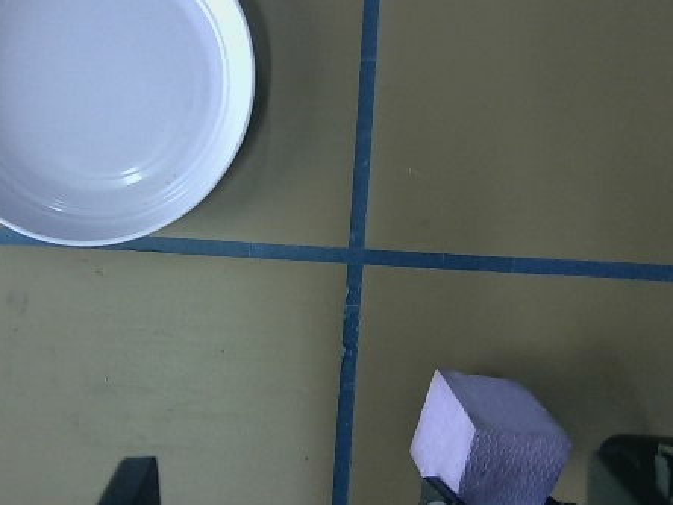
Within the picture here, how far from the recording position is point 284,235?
43.2cm

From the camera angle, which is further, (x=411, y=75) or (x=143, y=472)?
(x=411, y=75)

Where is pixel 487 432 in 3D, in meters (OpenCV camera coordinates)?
(0.073, 0.088, 0.349)

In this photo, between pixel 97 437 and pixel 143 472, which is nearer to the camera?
pixel 143 472

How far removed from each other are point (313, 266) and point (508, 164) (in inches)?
5.33

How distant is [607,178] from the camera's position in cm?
43.3

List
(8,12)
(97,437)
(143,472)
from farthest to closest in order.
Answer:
(97,437)
(8,12)
(143,472)

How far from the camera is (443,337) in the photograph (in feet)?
1.446

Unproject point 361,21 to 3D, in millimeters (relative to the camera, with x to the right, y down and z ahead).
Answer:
(15, -140, 419)

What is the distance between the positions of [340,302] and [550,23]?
0.213 meters

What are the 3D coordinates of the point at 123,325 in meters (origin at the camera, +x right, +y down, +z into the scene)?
(-0.132, 0.045, 0.435)

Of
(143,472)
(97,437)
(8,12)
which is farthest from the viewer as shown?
(97,437)

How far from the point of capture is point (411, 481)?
450mm

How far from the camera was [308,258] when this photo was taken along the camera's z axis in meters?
0.434

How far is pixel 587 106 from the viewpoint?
1.404ft

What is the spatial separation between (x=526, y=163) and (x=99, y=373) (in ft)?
0.968

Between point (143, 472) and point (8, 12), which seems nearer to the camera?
point (143, 472)

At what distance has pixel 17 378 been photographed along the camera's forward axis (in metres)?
0.437

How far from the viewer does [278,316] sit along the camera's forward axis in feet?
1.434

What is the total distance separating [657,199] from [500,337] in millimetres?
128

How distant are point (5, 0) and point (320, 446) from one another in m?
0.333

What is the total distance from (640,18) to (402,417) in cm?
28.5

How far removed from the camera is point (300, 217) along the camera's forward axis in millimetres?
431
